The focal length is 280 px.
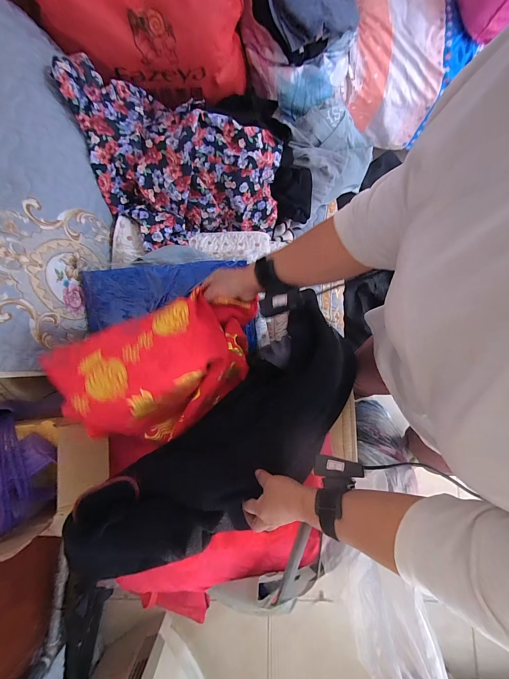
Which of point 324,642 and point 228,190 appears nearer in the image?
point 228,190

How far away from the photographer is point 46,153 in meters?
0.50

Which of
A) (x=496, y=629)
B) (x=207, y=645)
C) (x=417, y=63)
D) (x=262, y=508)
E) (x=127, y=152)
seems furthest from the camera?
(x=207, y=645)

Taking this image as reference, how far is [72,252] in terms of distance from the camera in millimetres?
535

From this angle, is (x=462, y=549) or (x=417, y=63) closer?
(x=462, y=549)

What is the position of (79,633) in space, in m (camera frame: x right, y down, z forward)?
(-0.588, 0.989, 0.932)

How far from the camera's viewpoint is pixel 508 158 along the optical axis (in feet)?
0.56

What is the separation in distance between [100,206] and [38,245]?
156 millimetres

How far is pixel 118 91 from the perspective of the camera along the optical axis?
571 millimetres

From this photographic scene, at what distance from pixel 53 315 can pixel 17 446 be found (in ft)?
0.74

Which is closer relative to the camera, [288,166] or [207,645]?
[288,166]

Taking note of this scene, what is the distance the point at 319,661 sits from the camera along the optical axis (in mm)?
1105

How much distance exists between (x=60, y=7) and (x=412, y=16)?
3.228 ft

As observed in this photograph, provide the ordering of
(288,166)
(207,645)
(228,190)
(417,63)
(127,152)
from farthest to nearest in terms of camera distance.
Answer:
(207,645)
(417,63)
(288,166)
(228,190)
(127,152)

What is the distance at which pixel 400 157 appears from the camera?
1189 millimetres

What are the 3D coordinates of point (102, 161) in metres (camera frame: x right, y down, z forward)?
(-0.305, -0.357, 0.556)

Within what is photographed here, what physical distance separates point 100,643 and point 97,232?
4.417 ft

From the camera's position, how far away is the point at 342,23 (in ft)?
2.04

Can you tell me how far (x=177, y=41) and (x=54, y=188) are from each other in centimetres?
42.3

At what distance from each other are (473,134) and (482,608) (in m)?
0.36

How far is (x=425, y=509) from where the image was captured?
292 mm

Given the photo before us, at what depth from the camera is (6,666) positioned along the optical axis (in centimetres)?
75.9

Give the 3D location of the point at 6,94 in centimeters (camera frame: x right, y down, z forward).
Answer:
(-41.6, -41.2, 46.5)
